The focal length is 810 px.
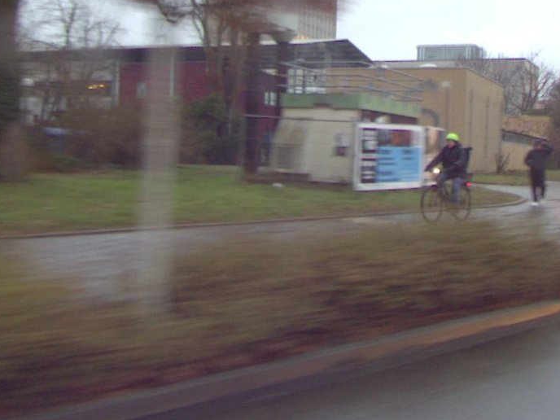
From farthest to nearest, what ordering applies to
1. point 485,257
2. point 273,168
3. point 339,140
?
1. point 273,168
2. point 339,140
3. point 485,257

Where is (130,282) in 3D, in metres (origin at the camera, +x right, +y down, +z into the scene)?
(-1.15, 0.53, 6.30)

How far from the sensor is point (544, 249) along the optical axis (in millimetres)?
8708

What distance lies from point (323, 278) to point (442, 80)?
38866mm

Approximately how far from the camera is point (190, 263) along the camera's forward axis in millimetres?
6439

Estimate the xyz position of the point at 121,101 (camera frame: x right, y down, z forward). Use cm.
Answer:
(-591, -393, 3020)

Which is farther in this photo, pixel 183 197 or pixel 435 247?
pixel 183 197

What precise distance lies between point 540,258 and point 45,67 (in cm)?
1767

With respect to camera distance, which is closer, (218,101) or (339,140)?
(339,140)

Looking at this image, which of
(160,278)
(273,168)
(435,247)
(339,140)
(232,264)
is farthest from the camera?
(273,168)

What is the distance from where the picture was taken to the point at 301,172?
23440 millimetres

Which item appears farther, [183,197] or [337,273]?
[183,197]

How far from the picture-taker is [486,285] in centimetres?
765

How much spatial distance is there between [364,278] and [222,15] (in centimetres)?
241

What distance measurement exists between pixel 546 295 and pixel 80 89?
23090 millimetres

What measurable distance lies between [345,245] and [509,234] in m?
2.38

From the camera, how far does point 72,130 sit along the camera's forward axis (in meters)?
26.9

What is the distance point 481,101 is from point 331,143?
26.6 metres

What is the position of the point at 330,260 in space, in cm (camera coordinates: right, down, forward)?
(45, 42, 711)

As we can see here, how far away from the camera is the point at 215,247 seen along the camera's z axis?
674 cm

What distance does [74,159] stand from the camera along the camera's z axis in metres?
25.2

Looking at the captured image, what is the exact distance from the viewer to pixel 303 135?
22857 mm

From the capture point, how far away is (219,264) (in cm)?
650
